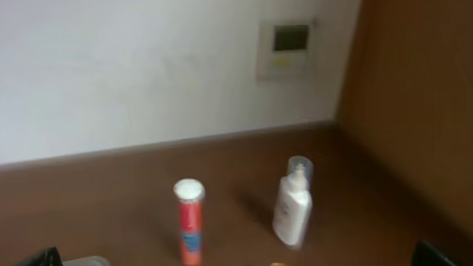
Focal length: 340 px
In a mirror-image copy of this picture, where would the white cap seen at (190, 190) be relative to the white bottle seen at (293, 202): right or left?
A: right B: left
A
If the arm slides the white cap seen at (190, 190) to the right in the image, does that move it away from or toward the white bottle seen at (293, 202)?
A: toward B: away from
A
